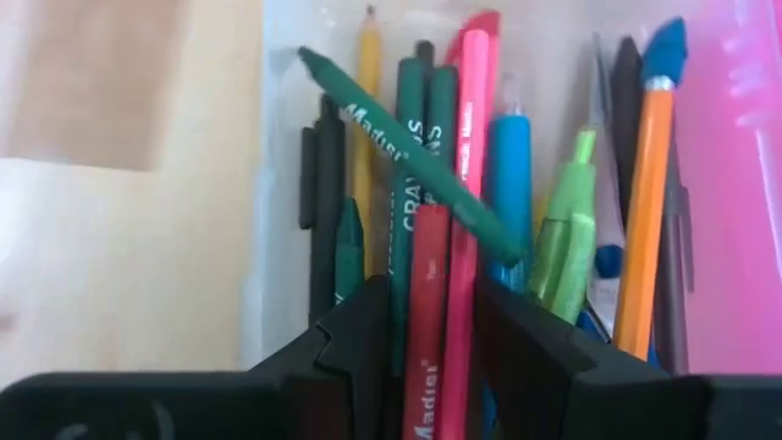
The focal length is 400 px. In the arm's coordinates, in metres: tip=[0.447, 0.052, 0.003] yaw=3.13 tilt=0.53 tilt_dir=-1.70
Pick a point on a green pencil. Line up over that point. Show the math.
Green pencil: pixel (409, 153)
Spot straight below the gripper: (430, 290)
Offset right in the picture ≈ -0.007 m
Offset up in the picture ≈ 0.034 m
Picture right, in the arm's axes = (cos(yaw), sin(yaw)) = (cos(3.13), sin(3.13)) = (-1.000, 0.012)
Picture up, in the arm's axes = (-sin(yaw), cos(yaw)) = (-0.012, -1.000)
Move = offset right · picture right + offset up · picture up = -0.007 · (-1.000, 0.012) + 0.034 · (-0.012, -1.000) = (0.007, -0.034) m
New position = tip + move = (0.447, 0.052) + (0.007, -0.034) = (0.454, 0.018) m
Length of the move = √(0.007² + (-0.034)²) = 0.035 m
Lined up to begin with (within 0.02 m)? 0.035 ≥ 0.02, so no
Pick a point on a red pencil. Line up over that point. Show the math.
Red pencil: pixel (425, 330)
Spot straight below the gripper: (430, 290)
Offset right in the picture ≈ -0.003 m
Offset up in the picture ≈ -0.010 m
Picture right, in the arm's axes = (cos(yaw), sin(yaw)) = (cos(3.13), sin(3.13)) = (-1.000, 0.012)
Picture up, in the arm's axes = (-sin(yaw), cos(yaw)) = (-0.012, -1.000)
Move = offset right · picture right + offset up · picture up = -0.003 · (-1.000, 0.012) + (-0.010) · (-0.012, -1.000) = (0.003, 0.010) m
New position = tip + move = (0.447, 0.052) + (0.003, 0.010) = (0.450, 0.062) m
Length of the move = √(0.003² + 0.010²) = 0.010 m
Lined up to begin with (within 0.02 m)? 0.010 < 0.02, so yes
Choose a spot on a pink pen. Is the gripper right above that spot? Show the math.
Pink pen: pixel (462, 246)
Spot straight below the gripper: (430, 290)
Offset right in the picture ≈ 0.007 m
Offset up in the picture ≈ 0.011 m
Picture right, in the arm's axes = (cos(yaw), sin(yaw)) = (cos(3.13), sin(3.13)) = (-1.000, 0.012)
Picture up, in the arm's axes = (-sin(yaw), cos(yaw)) = (-0.012, -1.000)
Move = offset right · picture right + offset up · picture up = 0.007 · (-1.000, 0.012) + 0.011 · (-0.012, -1.000) = (-0.007, -0.011) m
New position = tip + move = (0.447, 0.052) + (-0.007, -0.011) = (0.440, 0.041) m
Length of the move = √((-0.007)² + (-0.011)²) = 0.013 m
Lined up (within 0.02 m)? 0.013 < 0.02, so yes
